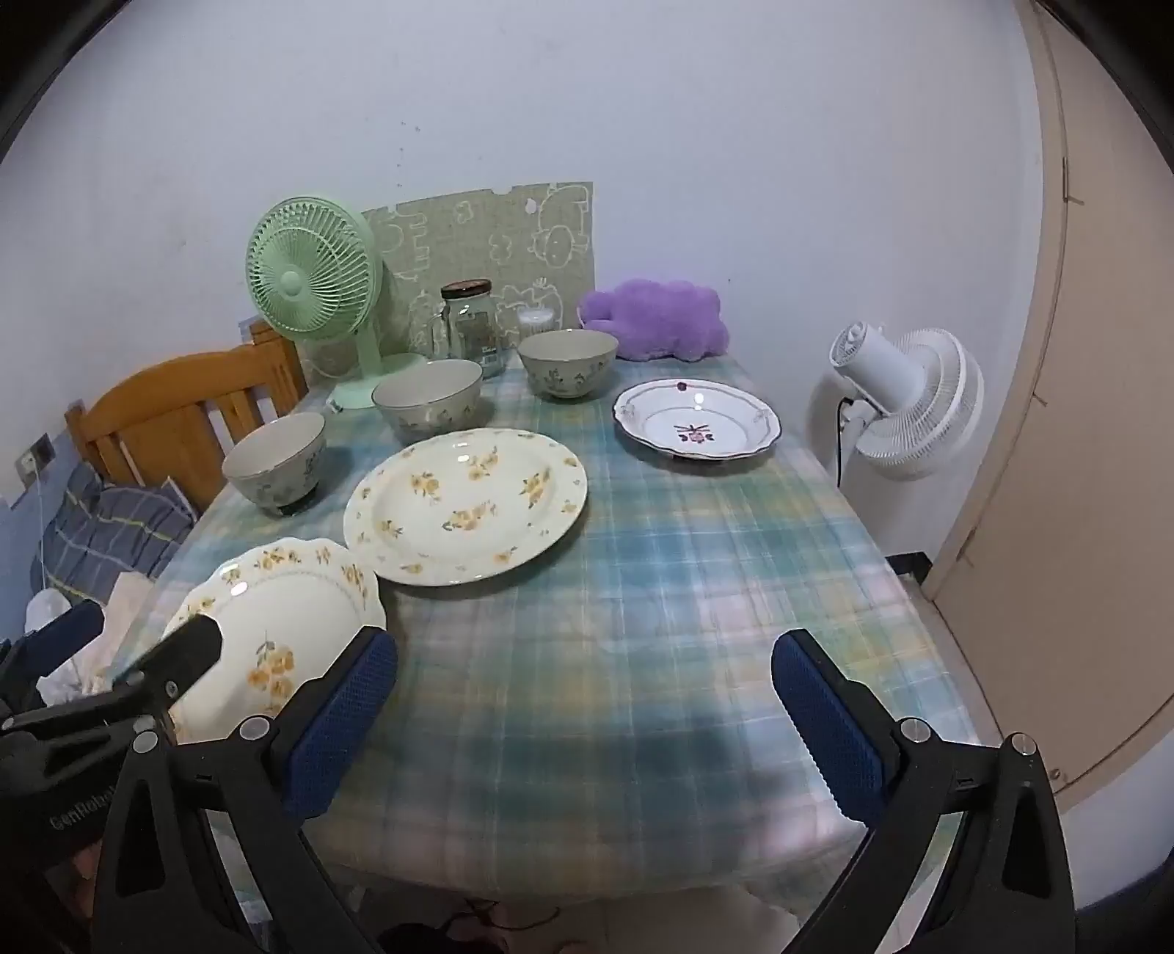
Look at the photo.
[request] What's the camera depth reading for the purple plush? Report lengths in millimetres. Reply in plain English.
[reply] I'd estimate 624 millimeters.
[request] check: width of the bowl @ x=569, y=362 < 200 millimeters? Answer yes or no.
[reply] Yes.
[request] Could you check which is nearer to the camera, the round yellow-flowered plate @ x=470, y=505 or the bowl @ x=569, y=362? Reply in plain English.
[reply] It's the round yellow-flowered plate.
